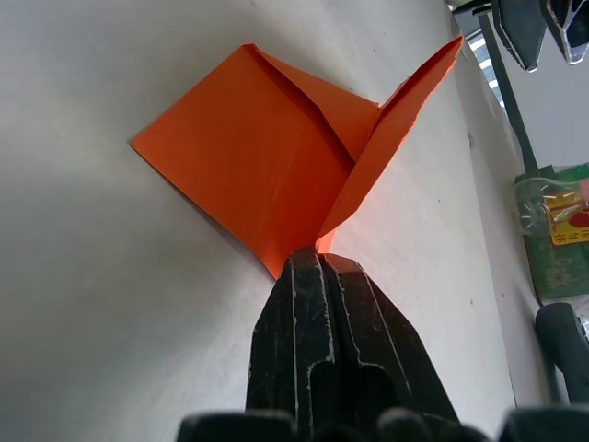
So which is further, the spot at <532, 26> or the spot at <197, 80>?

spot at <532, 26>

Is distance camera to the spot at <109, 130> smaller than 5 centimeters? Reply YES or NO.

NO

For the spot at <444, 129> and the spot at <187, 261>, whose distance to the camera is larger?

spot at <444, 129>

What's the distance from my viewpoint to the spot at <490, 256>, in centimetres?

31.5

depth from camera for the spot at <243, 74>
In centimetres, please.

13.5

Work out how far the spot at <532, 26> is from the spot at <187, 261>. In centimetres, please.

18.5

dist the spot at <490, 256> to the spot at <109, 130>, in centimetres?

31.9

